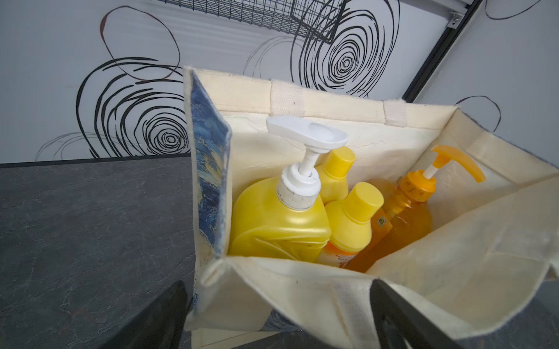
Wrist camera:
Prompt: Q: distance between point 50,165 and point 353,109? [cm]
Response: Straight line: 56.8 cm.

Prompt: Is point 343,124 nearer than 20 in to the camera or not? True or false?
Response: True.

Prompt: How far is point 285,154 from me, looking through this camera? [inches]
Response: Looks like 8.8 in.

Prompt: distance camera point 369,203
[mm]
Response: It's roughly 168 mm from the lens.

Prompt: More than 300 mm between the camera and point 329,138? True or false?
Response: False.

